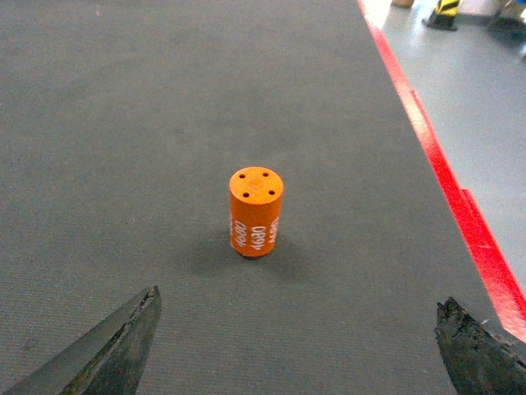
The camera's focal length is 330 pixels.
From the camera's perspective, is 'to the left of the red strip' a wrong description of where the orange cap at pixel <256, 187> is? No.
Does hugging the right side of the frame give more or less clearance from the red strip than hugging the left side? Less.
